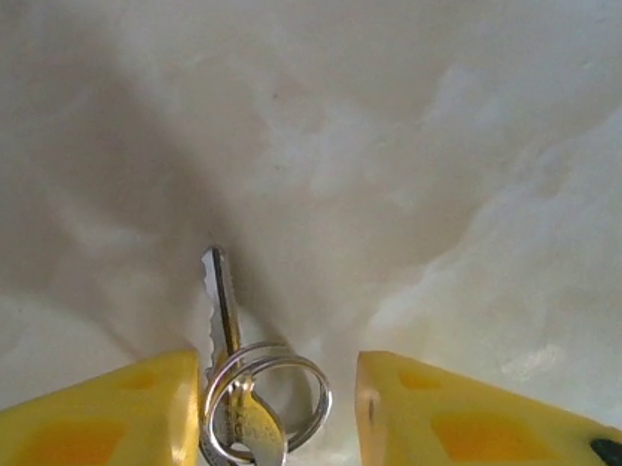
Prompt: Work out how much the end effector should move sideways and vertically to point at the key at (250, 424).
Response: Left by 5 mm and down by 4 mm

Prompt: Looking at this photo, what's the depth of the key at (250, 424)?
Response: 89 mm

